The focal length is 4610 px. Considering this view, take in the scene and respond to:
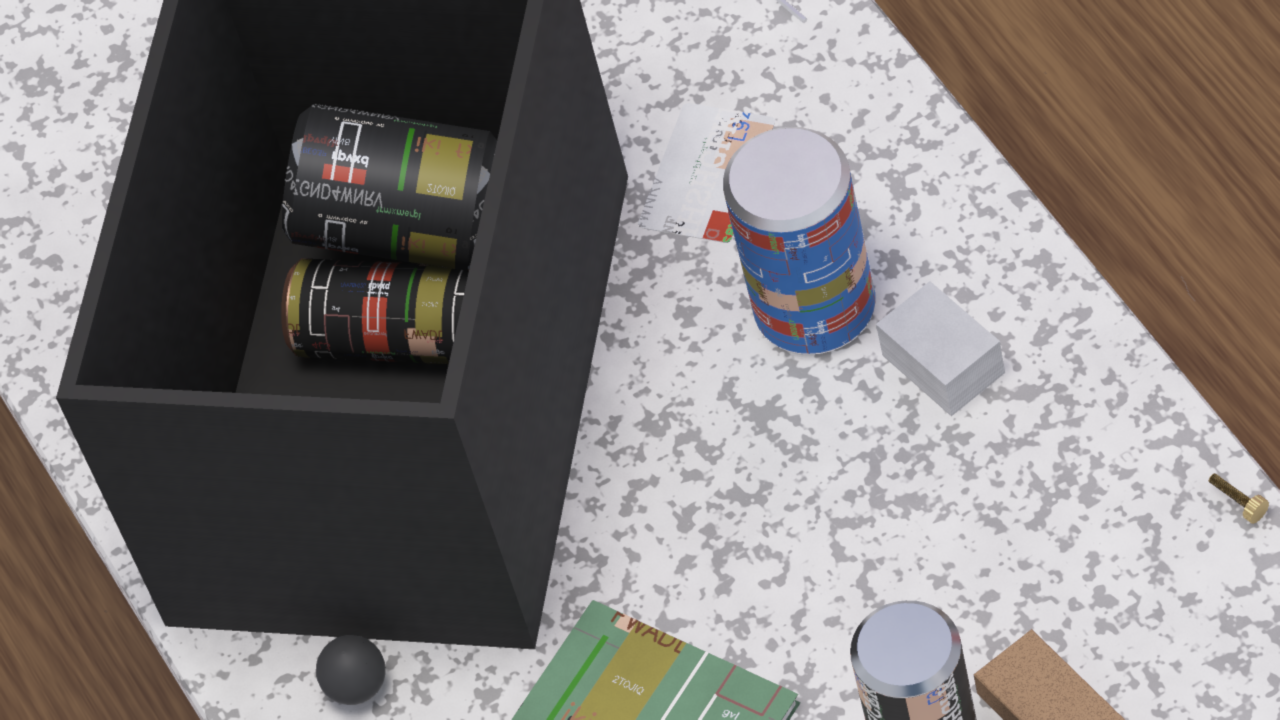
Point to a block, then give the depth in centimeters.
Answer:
[940, 348], 239.9 centimeters

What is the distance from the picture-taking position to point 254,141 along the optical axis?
98.44 inches

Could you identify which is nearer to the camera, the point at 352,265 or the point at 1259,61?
the point at 352,265

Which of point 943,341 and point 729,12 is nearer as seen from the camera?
point 943,341

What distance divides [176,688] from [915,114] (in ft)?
2.996

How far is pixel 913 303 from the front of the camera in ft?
7.932

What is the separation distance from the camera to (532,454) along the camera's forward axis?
7.700 ft

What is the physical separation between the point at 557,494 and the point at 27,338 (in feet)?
1.089

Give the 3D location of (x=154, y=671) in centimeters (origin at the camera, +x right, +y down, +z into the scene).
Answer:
(-34.0, 21.8, 322.5)

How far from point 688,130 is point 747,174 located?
179mm

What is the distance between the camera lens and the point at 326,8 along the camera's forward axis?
243.0 cm

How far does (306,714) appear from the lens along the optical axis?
2372 millimetres

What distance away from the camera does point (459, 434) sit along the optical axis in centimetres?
220.3

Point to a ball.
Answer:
[350, 670]

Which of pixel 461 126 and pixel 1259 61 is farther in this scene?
pixel 1259 61

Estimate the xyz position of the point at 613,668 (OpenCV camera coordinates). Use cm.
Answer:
(-1.4, 15.7, 234.7)

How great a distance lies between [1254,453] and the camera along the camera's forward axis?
318.1 cm

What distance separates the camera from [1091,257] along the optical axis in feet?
10.806

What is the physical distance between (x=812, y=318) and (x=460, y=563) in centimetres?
24.2
